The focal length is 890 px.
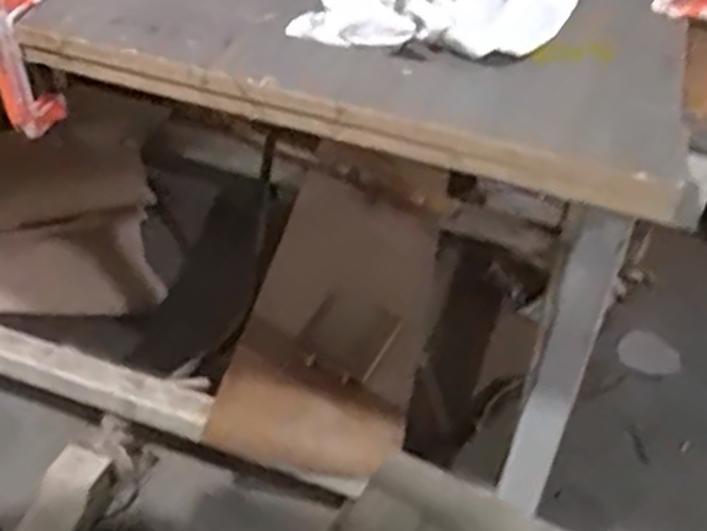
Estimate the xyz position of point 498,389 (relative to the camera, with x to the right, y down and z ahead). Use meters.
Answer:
(0.236, 0.202, 1.477)

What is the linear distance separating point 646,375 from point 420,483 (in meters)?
0.896

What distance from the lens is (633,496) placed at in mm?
1456

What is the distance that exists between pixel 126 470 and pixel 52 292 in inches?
14.95

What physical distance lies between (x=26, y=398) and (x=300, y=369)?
1.501 ft

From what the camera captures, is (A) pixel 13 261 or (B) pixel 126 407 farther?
(A) pixel 13 261

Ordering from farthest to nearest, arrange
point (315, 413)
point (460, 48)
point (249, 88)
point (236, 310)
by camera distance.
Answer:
point (236, 310), point (315, 413), point (460, 48), point (249, 88)

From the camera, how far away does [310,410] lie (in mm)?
1321

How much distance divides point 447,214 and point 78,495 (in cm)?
81.1

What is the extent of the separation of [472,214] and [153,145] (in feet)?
2.203

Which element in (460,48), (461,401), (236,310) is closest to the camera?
(460,48)

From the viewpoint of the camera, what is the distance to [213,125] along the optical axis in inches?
71.76

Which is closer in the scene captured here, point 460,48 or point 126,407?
point 460,48

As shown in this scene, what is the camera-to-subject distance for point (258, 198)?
5.711 feet

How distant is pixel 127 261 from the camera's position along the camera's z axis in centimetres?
163.8

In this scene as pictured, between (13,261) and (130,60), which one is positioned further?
(13,261)

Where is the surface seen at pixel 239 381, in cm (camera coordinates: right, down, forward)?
(-17.5, 17.6, 136.9)

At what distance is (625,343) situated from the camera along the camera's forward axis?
1608 mm

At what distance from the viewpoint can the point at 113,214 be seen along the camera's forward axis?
1.659 meters

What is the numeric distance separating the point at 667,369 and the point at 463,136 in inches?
42.25

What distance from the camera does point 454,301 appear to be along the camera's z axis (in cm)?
178.7

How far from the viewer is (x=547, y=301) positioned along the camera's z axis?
158.0 centimetres

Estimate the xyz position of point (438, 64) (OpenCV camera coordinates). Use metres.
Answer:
(0.078, -0.184, 0.804)
